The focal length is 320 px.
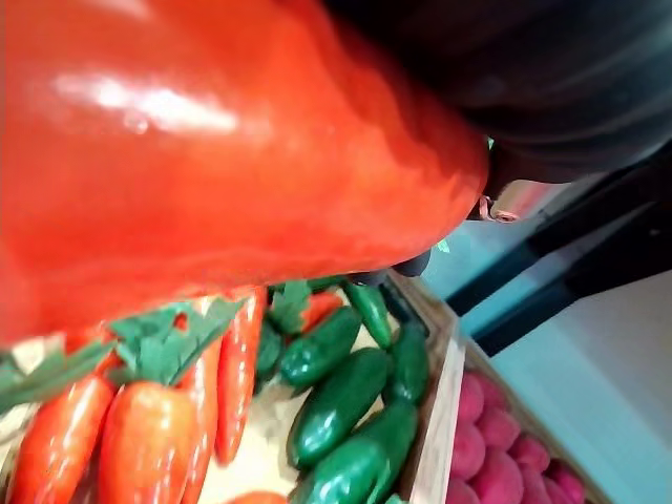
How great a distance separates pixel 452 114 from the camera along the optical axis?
0.07m

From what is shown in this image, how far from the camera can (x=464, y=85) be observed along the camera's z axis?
0.06 metres

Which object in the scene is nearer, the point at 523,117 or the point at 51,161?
the point at 51,161

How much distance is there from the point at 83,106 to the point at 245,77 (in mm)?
19

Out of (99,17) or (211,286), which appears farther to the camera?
(211,286)

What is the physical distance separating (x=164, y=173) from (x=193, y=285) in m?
0.03

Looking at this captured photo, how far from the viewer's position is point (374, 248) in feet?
0.26

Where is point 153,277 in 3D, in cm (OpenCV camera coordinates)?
(-3.2, 0.3, 5.3)

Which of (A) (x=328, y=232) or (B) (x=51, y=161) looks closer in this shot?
(B) (x=51, y=161)

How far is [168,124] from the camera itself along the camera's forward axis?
0.129 ft

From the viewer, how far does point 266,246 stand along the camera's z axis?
0.196ft

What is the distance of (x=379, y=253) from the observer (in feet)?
0.26

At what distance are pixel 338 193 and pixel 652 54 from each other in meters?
0.05

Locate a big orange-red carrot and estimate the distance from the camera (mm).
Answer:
[210,158], 43 mm

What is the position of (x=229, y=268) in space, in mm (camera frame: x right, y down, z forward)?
(-22, 1, 61)

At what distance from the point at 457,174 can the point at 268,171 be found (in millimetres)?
48

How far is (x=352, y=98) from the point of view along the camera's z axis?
0.179ft

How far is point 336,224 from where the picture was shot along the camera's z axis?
0.07 meters
